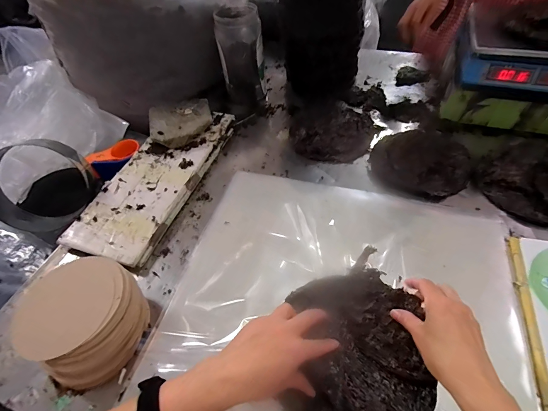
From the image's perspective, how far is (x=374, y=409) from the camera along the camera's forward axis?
333 mm

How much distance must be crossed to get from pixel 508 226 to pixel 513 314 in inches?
6.80

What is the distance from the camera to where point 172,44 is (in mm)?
804

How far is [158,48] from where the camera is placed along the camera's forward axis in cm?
80.7

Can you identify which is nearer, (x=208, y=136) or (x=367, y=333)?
(x=367, y=333)

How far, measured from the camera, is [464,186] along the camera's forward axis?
0.620 meters

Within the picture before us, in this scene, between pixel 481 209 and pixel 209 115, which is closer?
pixel 481 209

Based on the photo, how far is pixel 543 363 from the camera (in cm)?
39.5

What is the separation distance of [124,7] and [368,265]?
79.5cm

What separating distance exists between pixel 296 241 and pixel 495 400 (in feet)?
1.107

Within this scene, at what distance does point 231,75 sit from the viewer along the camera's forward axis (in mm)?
824

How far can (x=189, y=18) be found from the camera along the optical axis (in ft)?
2.482

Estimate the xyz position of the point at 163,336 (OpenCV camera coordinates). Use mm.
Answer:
(-170, 201, 459)

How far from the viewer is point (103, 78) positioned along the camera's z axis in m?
0.890

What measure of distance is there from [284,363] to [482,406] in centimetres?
17.7

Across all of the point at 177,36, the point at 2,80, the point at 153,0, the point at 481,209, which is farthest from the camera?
the point at 2,80

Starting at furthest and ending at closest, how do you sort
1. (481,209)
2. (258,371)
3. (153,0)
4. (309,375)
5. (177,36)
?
(177,36) → (153,0) → (481,209) → (309,375) → (258,371)

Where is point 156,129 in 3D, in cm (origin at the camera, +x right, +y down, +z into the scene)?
(-28.6, -18.4, 72.7)

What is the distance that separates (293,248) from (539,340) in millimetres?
371

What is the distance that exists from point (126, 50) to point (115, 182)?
39.8cm

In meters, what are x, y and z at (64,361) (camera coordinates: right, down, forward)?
(-0.272, 0.202, 0.388)

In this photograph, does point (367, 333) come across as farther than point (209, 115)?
No

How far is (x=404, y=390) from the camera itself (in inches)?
13.41
